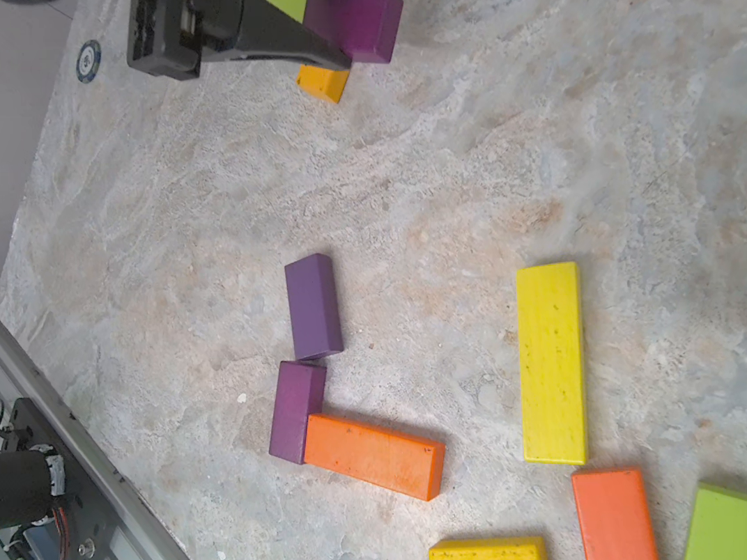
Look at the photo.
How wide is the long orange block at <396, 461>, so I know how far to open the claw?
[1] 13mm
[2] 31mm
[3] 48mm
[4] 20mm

2

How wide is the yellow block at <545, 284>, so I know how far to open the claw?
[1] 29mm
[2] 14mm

1

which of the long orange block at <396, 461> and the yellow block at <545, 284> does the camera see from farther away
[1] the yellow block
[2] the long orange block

2

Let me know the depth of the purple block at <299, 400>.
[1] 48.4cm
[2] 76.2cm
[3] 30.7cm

3

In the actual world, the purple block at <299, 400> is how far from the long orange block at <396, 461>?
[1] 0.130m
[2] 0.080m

2

